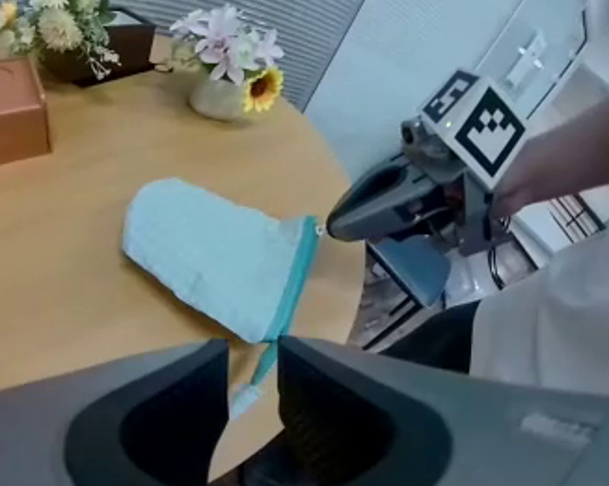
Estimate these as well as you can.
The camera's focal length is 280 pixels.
Pixel (487, 15) appears at a camera distance of 120 centimetres.
The camera sees pixel (30, 351) at a depth of 16 centimetres.
Relative to the camera, pixel (97, 159) sits at a depth of 30 centimetres.
